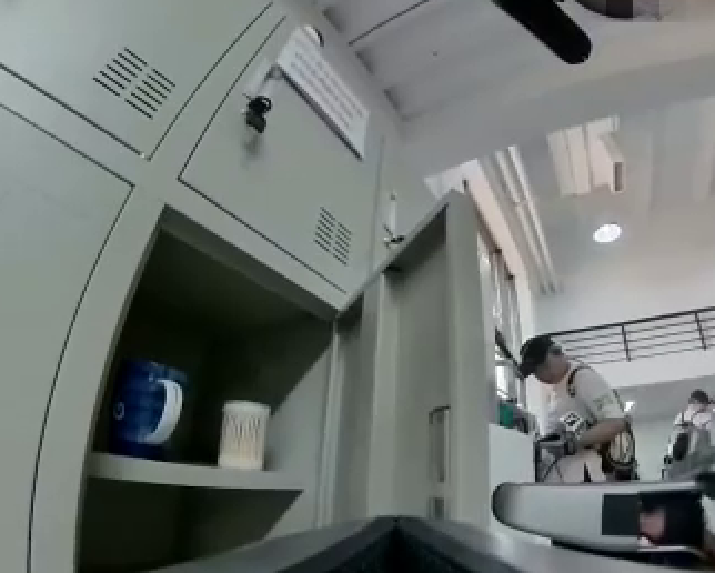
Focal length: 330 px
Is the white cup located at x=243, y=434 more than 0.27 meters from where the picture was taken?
Yes

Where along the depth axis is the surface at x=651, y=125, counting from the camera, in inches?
Approx. 136.3 inches

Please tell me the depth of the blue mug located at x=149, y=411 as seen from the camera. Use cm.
Approx. 27.4 centimeters

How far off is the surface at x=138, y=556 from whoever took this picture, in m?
Approx. 0.430 meters

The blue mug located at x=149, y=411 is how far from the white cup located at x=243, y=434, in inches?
Approx. 4.3 inches

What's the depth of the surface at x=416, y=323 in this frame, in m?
Approx. 0.271 meters

